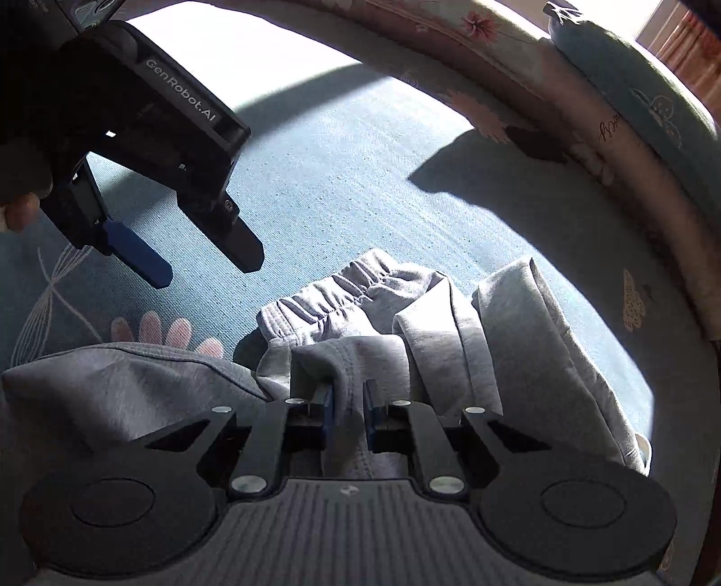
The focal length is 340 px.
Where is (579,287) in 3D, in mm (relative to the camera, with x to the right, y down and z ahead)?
(276, -29, 351)

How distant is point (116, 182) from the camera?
0.773 ft

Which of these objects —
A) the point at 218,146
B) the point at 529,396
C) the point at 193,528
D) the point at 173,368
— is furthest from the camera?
the point at 529,396

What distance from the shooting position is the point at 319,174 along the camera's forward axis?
0.302 m

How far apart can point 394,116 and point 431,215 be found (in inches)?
6.84

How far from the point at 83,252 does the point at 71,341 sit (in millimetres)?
74

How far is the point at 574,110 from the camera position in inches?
18.60

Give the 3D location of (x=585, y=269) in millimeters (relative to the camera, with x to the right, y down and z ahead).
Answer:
(306, -55, 373)

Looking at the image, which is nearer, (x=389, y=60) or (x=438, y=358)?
(x=438, y=358)

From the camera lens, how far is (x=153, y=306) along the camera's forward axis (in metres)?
0.207

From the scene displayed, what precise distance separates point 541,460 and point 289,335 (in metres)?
0.156

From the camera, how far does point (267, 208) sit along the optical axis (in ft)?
0.880

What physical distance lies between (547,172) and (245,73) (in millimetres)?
490

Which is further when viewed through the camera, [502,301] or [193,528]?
[502,301]

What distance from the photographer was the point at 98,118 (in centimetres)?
7.3

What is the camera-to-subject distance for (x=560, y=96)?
0.472m

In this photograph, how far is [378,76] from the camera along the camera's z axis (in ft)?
1.441

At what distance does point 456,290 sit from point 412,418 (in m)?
0.139

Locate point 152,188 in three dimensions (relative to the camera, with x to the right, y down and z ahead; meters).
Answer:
(-0.176, -0.106, 0.244)

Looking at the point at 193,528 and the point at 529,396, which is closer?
the point at 193,528

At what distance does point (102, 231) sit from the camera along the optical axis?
13.7 cm

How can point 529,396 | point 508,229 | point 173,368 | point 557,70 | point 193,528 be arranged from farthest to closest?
1. point 557,70
2. point 508,229
3. point 529,396
4. point 173,368
5. point 193,528

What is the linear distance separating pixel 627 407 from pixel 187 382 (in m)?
0.442
